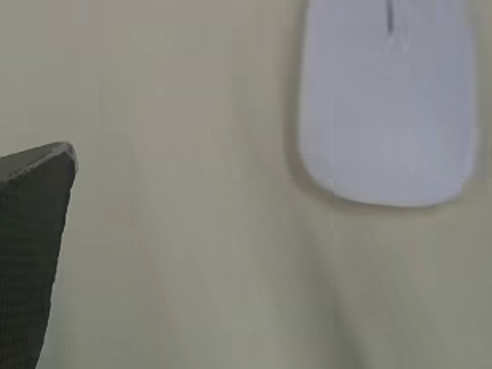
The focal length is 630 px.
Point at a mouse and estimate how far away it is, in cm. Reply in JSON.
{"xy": [387, 83], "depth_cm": 20.1}
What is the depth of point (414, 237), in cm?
17.2
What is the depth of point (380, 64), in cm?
20.7
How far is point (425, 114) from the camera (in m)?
0.194
